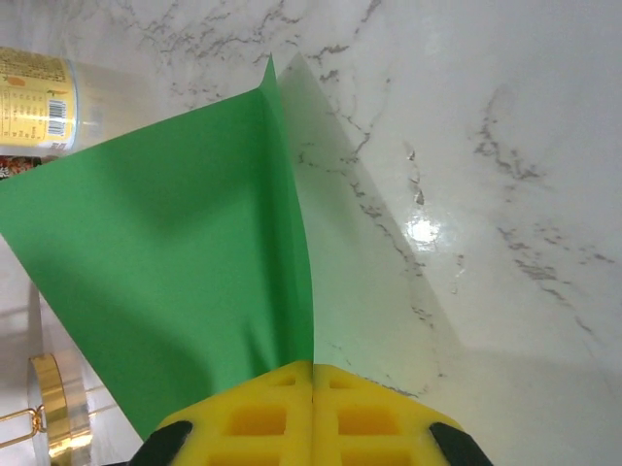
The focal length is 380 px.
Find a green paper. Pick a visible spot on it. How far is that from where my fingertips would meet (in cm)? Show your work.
Where the fingertips would meet: at (313, 383), depth ≈ 9.3 cm
Green paper: at (158, 238), depth ≈ 9.7 cm
Forward = object depth - fingertip depth = 9.7 - 9.3 = 0.4 cm
Right of the fingertips ≈ -3.9 cm
Down from the fingertips ≈ -3.5 cm
Distance = √(forward² + right² + down²) = √(0.4² + (-3.9)² + (-3.5)²) = 5.3 cm
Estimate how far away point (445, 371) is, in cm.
8.8
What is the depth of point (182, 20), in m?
0.166
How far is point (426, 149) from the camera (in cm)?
8.7
